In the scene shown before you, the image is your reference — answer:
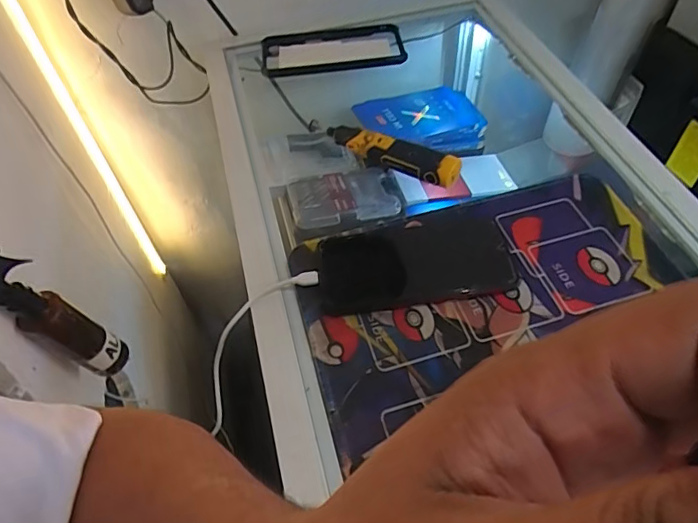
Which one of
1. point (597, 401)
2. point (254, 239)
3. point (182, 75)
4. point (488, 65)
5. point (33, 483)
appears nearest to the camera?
point (597, 401)

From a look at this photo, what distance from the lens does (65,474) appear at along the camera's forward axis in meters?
0.247

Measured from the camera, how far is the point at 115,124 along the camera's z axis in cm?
68.6

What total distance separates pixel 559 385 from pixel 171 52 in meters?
0.661

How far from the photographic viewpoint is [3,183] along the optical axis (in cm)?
55.6

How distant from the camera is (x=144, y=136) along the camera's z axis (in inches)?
27.69

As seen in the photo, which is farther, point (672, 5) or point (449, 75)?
point (449, 75)

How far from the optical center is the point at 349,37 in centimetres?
63.7

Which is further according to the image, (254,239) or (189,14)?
(254,239)

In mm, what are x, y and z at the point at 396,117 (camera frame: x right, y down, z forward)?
(67, -207, 731)

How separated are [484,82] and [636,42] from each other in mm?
213

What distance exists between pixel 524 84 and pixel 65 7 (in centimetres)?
58.8

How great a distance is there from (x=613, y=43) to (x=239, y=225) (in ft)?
2.094

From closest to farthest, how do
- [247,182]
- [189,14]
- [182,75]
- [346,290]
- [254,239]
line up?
[346,290] < [189,14] < [182,75] < [247,182] < [254,239]

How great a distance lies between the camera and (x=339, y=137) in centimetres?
50.5

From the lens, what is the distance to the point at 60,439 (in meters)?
0.257

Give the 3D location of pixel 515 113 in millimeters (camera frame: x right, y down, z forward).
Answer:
(246, -220, 753)

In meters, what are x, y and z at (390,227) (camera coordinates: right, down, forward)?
(0.037, -0.030, 0.449)

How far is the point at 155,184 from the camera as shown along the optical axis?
0.802m

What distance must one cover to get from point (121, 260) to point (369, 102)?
0.415 meters

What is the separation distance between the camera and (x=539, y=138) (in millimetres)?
786

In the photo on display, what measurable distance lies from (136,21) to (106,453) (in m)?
0.498
